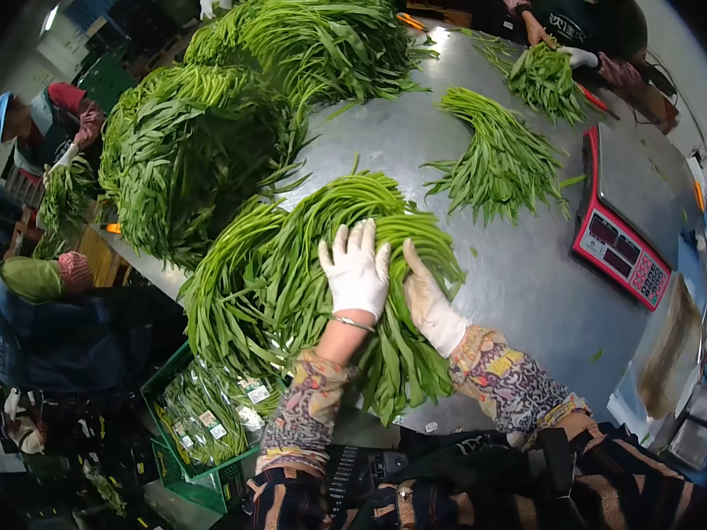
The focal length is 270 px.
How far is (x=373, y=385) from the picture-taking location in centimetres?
39.6

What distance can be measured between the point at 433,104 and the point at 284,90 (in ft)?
1.167

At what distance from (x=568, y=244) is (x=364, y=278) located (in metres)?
0.405

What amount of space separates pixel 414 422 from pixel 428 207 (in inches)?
14.76

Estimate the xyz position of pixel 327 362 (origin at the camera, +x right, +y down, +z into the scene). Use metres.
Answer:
(-0.031, 0.114, 0.303)

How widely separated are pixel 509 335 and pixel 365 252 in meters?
0.284

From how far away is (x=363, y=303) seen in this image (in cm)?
33.1

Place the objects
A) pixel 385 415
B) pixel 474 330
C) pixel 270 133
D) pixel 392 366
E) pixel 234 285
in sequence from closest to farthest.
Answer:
pixel 474 330 < pixel 392 366 < pixel 385 415 < pixel 234 285 < pixel 270 133

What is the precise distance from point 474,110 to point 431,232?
11.65 inches

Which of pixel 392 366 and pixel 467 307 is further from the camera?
pixel 467 307

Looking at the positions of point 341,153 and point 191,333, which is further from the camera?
point 341,153

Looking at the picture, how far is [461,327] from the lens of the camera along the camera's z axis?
0.320 meters

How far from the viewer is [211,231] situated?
0.497 m

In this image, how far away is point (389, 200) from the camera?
17.20 inches

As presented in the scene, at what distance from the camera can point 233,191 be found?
20.09 inches

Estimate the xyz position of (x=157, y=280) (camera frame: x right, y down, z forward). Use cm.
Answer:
(-49.8, 3.7, 55.6)

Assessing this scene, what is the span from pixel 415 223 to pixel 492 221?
0.540ft

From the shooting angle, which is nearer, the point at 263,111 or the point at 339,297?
the point at 339,297

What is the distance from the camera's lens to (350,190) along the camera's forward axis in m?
0.432

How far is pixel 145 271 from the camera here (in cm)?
57.2

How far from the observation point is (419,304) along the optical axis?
357mm

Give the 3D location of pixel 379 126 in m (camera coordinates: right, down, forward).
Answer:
(0.057, -0.301, 0.532)

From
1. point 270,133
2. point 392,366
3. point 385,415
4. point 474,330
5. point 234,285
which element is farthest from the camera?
point 270,133
